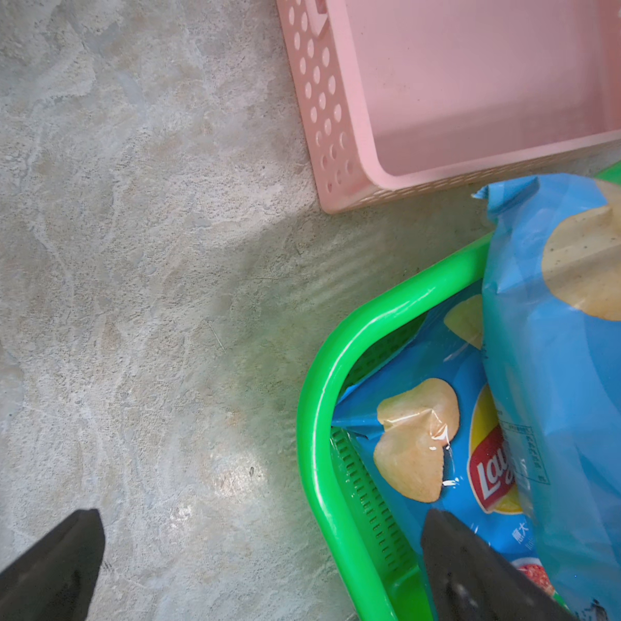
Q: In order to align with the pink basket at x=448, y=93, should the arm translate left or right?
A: right
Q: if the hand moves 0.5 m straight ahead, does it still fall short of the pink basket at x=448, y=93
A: Nope.
